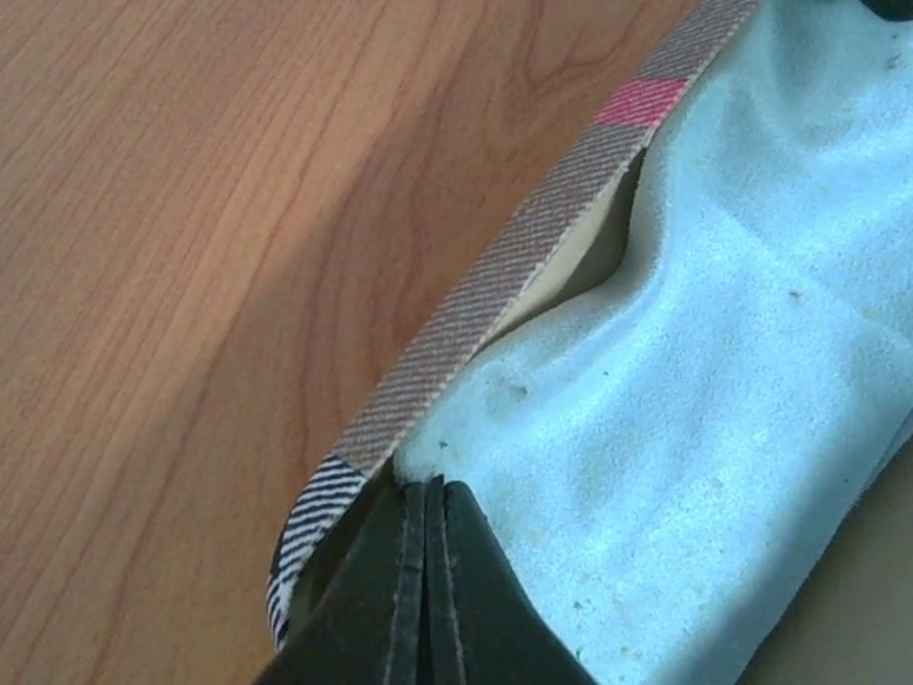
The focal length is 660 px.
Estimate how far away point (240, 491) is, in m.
0.129
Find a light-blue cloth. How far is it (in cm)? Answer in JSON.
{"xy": [665, 446], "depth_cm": 10.0}
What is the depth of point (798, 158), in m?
0.110
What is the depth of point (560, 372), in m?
0.099
